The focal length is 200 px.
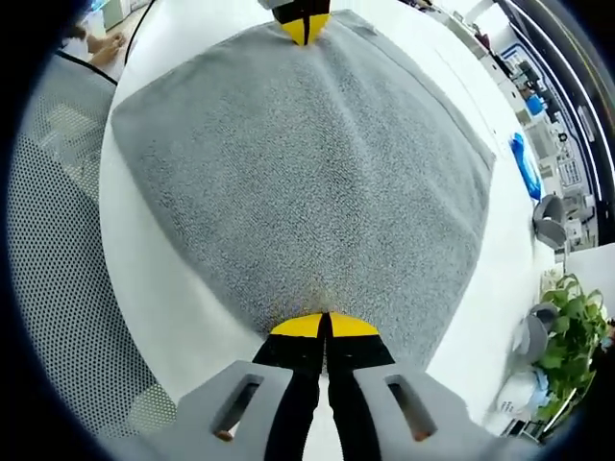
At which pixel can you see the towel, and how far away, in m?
(307,173), 0.131 m

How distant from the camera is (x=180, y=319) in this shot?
96 mm

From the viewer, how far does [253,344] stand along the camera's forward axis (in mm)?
106

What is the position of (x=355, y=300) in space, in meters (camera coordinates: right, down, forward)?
(0.024, 0.050, 0.127)

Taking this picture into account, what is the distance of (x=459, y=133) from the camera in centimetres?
20.6

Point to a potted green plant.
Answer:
[572,322]

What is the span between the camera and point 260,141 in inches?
4.93

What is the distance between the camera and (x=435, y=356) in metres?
0.14

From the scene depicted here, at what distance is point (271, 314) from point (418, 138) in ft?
0.65

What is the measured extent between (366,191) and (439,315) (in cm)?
12.9

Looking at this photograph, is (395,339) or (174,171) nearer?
(174,171)

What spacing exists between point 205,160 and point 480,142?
36.4 centimetres

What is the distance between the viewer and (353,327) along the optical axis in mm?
87

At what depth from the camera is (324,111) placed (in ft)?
0.47

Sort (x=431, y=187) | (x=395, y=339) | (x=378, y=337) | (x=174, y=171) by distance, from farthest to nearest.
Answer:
(x=431, y=187), (x=395, y=339), (x=174, y=171), (x=378, y=337)

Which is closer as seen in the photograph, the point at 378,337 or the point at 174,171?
the point at 378,337

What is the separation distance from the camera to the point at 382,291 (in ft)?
0.44

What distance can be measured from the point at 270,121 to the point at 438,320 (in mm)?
215

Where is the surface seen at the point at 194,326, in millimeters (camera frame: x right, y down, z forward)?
(-77, 63, 98)
